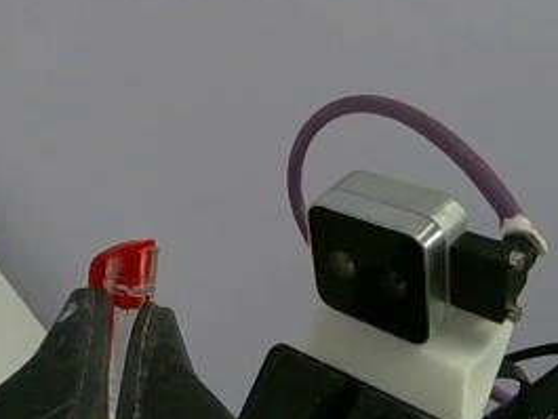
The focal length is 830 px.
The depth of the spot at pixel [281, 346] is 252 millimetres.
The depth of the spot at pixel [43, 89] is 833 millimetres.
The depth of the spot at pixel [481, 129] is 737 millimetres.
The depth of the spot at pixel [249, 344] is 793 millimetres.
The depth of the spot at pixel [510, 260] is 238 millimetres.
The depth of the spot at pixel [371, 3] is 755 millimetres.
